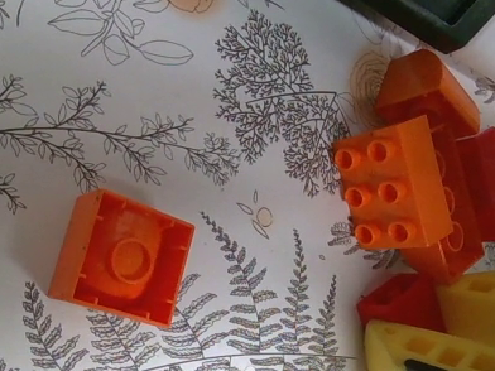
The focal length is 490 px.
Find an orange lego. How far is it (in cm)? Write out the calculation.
Position in the image: (124, 250)
Endpoints: (64, 239), (182, 271)
Size in the image = √((182 - 64)² + (271 - 239)²) = 122 px
Real size ≈ 3.5 cm
Depth = focal length × real size / size in the image = 490 × 3.5 / 122 = 14.1 cm
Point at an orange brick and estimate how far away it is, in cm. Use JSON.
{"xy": [419, 86], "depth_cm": 20.4}
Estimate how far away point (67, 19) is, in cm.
14.8
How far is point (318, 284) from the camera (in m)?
0.198
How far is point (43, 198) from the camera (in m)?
0.143
